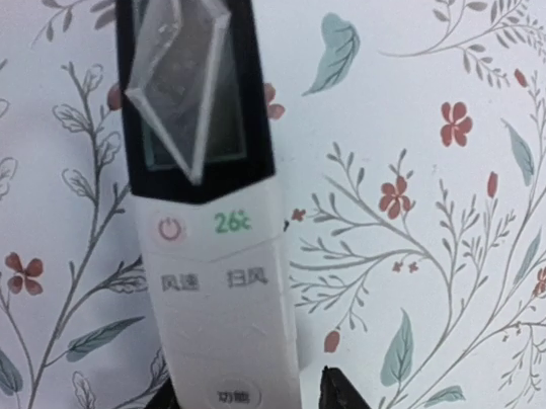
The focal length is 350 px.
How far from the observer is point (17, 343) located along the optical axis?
81 mm

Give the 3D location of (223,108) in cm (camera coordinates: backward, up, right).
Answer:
(-5.9, 1.7, -0.9)

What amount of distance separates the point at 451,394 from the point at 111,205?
153 millimetres

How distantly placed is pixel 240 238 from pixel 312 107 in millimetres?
49

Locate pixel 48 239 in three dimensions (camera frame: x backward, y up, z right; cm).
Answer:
(-8.1, -1.0, -6.2)

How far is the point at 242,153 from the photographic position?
0.197ft

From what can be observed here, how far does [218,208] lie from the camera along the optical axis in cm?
6.1

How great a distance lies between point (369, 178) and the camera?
0.100 metres

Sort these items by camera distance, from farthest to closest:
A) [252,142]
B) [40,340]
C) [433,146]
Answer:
[433,146]
[40,340]
[252,142]

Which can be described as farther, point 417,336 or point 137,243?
point 417,336

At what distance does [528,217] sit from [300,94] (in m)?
0.112

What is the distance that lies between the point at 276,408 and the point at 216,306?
29mm

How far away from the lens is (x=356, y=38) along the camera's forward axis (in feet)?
0.310

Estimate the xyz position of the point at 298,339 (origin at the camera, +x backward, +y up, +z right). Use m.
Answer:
(-0.102, -0.042, 0.008)

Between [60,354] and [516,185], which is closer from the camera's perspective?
[60,354]

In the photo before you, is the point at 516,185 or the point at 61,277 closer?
the point at 61,277

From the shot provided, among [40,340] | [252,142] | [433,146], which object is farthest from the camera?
[433,146]

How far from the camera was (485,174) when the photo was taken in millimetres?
112

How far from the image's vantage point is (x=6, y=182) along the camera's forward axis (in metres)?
0.076

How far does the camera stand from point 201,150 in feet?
0.195

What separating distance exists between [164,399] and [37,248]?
5.4 cm

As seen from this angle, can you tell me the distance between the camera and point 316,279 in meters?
0.100

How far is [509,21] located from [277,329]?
0.149 m
